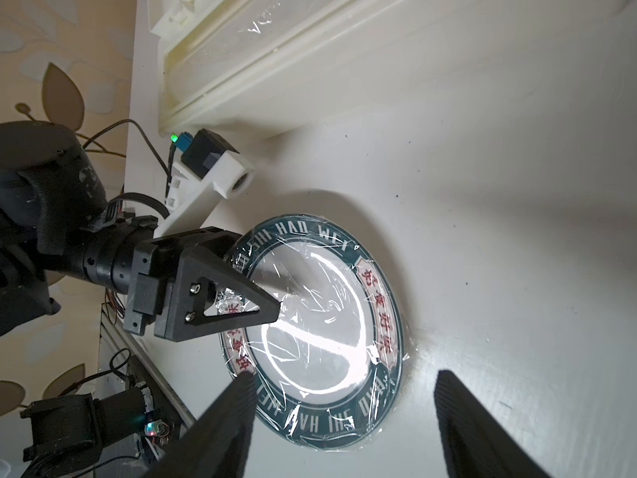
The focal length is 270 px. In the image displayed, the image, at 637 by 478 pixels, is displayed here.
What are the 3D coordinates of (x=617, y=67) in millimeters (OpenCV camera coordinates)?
(144, -77, 116)

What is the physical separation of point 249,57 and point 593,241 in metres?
0.21

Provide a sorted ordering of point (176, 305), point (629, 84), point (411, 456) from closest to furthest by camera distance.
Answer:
point (629, 84), point (411, 456), point (176, 305)

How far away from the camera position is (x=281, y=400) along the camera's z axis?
0.857 feet

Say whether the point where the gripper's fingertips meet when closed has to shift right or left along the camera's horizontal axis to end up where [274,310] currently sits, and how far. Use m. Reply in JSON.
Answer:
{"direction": "left", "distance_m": 0.045}

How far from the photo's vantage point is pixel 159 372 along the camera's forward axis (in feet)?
1.58

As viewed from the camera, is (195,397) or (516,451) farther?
(195,397)

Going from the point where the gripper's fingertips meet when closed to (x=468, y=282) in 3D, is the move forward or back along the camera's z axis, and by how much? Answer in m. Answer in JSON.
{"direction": "forward", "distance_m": 0.063}

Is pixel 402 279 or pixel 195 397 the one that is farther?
pixel 195 397

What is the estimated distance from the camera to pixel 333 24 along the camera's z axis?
0.433 feet

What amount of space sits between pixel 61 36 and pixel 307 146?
62.4 cm

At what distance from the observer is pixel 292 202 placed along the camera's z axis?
251mm

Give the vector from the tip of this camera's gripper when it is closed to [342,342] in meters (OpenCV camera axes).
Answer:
(0.012, 0.029, 0.123)

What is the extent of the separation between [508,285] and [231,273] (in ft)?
0.67

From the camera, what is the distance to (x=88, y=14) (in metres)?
0.56

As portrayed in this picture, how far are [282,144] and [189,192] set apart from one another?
9.1cm

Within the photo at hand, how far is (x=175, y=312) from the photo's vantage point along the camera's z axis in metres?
0.22

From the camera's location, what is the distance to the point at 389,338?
7.48 inches

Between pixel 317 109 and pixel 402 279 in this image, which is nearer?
pixel 402 279

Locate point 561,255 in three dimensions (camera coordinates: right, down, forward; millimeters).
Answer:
(128, 8, 131)

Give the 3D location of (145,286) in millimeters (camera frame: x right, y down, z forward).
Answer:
(-132, 34, 219)

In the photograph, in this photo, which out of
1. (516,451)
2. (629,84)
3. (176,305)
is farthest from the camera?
(176,305)

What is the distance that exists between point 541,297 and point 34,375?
2.929ft

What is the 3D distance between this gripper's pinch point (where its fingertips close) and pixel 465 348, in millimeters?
107

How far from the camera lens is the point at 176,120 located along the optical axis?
23.4 centimetres

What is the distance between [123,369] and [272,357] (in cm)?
46.3

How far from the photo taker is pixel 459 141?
160mm
